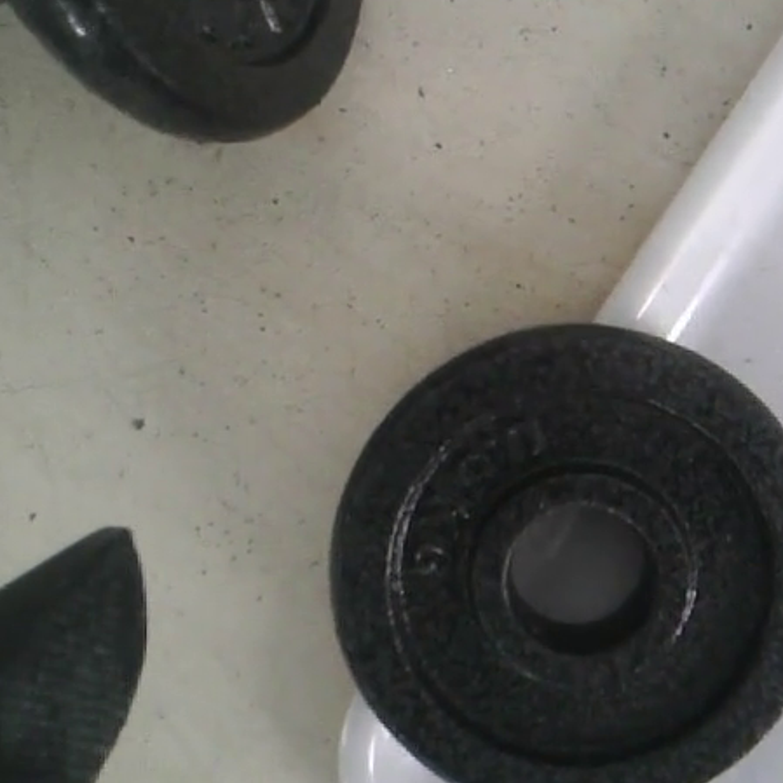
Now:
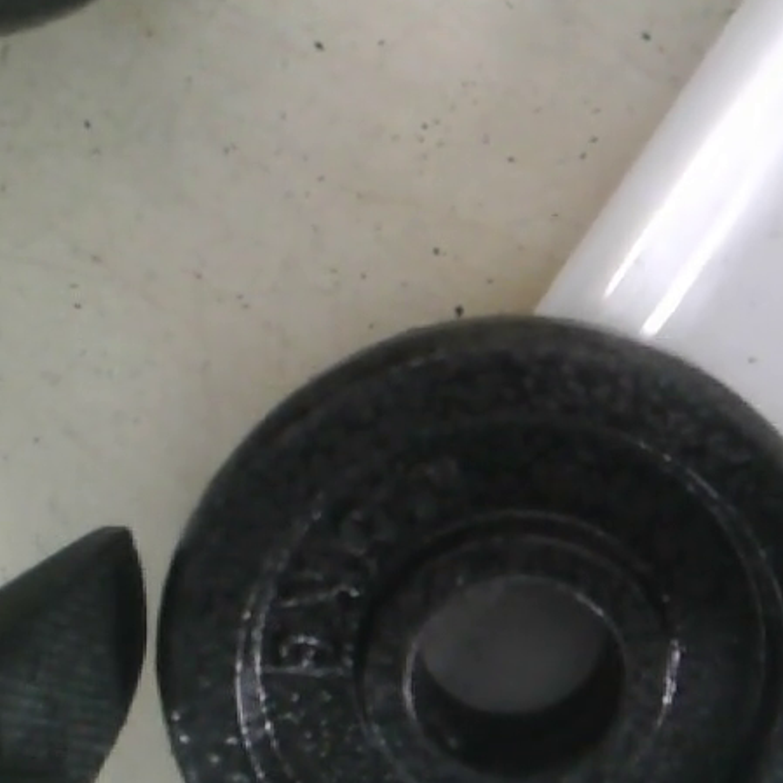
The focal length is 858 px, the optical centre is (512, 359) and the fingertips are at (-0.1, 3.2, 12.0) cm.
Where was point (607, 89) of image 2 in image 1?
[639, 171]
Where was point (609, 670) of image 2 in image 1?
[648, 579]
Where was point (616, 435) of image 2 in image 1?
[649, 402]
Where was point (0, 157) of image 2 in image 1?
[212, 225]
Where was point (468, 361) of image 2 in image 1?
[549, 348]
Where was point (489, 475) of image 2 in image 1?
[561, 432]
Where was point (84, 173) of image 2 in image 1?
[271, 235]
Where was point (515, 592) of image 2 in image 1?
[580, 519]
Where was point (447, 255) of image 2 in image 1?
[526, 289]
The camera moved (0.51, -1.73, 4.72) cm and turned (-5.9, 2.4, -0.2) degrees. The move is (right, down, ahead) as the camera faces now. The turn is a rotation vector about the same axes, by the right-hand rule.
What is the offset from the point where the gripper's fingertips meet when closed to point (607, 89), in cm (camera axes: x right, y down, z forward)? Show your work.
Match in image 1: (639, 171)
Lens distortion: small, but the shift is too small to rely on once the turn is undone
Depth by eye: about 12.0 cm
Right of the camera = (x - centre x) * depth / focal length = (607 - 512) * 12.0 / 858 = 1.3 cm
Down from the camera = (y - centre y) * depth / focal length = (89 - 359) * 12.0 / 858 = -3.8 cm
From the fingertips = (right, down, depth) - fingertips = (1.3, -3.8, 12.0) - (-0.1, 3.2, 12.0) = (1.4, -7.0, 0.0) cm
Between the fingers? no
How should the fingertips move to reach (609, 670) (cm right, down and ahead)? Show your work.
Match in image 1: (648, 579)
Lens distortion: small
Corrected for the turn = (648, 579) rotated by (5.9, -2.4, 0.2) degrees = (608, 486)
Shift in y = 486 - 670 = -184 px
Pixels from centre = 486 - 359 = 127 px
Depth = (focal length * move down - pixels from centre * move ahead) / shift = (858 * (-1.73) - 127 * 4.72) / (-184) = (-1484.34 - 599.44) / (-184) = -2083.78 / (-184) = 11.3 cm
Right of the camera = (x - centre x) * depth / focal length = (609 - 512) * 11.3 / 858 = 1.3 cm
Down from the camera = (y - centre y) * depth / focal length = (670 - 359) * 11.3 / 858 = 4.1 cm
From the fingertips = (right, down, depth) - fingertips = (1.3, 4.1, 11.3) - (-0.1, 3.2, 12.0) = (1.4, 0.9, -0.7) cm
Between the fingers? yes
